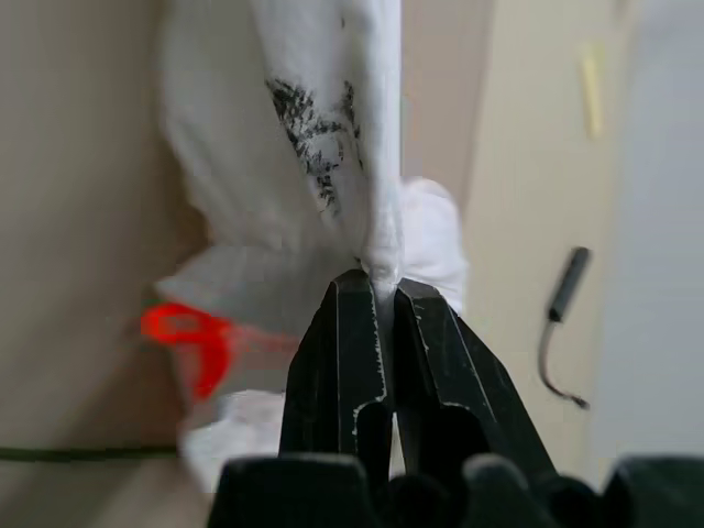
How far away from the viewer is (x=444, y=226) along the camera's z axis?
0.149 m

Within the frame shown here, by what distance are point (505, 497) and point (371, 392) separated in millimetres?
21

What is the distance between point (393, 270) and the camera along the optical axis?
80 millimetres

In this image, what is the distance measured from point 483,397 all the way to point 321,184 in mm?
46

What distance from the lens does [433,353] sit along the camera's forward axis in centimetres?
6.6

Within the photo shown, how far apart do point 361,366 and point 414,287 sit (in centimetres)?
2.1

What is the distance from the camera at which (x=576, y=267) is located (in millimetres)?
525

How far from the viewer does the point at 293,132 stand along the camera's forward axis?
0.250 ft

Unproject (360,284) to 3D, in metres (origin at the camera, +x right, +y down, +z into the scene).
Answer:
(0.002, 0.004, 0.077)

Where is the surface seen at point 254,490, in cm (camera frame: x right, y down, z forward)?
(-1.0, 2.4, 4.5)

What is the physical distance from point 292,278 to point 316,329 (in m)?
0.043

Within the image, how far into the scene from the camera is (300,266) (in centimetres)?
10.9

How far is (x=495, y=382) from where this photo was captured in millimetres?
64

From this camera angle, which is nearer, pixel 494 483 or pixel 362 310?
pixel 494 483

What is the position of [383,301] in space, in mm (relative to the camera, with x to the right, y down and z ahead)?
(7, 7, 80)

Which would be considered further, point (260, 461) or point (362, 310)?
point (362, 310)

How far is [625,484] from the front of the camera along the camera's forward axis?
44mm

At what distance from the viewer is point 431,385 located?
0.062 meters

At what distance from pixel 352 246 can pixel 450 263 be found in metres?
0.070
